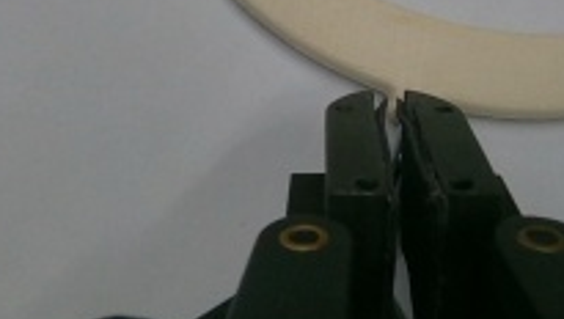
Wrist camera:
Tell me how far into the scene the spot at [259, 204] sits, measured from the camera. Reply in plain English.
In camera coordinates, the spot at [259, 204] has a depth of 11.0 cm.

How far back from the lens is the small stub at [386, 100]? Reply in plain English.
From the look of it, the small stub at [386, 100] is 10.0 cm from the camera.

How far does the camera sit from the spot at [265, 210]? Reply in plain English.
From the lens, the spot at [265, 210] is about 11.0 cm away.

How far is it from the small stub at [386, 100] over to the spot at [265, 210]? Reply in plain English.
The distance separating the small stub at [386, 100] and the spot at [265, 210] is roughly 3.0 cm.

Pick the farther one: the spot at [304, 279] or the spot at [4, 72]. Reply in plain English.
Of the spot at [304, 279] and the spot at [4, 72], the one with the larger depth is the spot at [4, 72].

